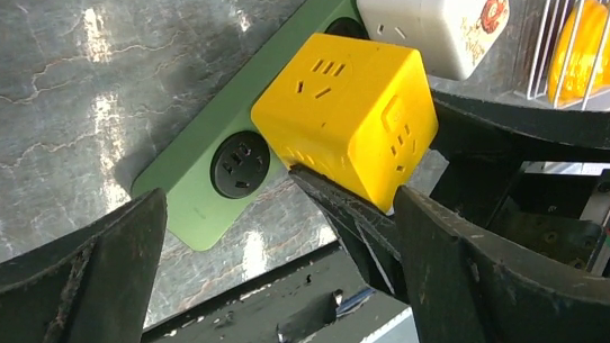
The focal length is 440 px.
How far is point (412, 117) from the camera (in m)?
0.200
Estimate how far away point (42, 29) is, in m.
0.180
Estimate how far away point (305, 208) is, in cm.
31.5
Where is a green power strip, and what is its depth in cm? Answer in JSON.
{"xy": [202, 214], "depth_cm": 22.2}
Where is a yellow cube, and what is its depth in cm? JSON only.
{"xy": [347, 113], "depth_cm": 18.3}
